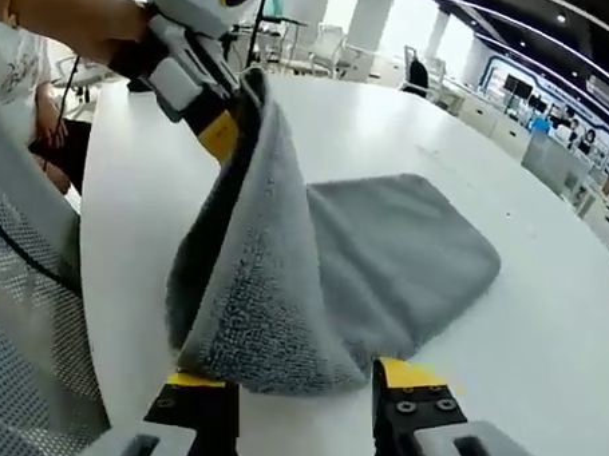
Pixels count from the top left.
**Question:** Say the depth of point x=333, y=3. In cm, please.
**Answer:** 360.7

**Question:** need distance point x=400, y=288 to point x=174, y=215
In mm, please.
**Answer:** 206

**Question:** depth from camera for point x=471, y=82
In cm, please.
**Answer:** 507.2

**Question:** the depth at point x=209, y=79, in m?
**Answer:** 0.149

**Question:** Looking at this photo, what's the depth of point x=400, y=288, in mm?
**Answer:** 225

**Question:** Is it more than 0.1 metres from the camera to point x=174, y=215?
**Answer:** yes

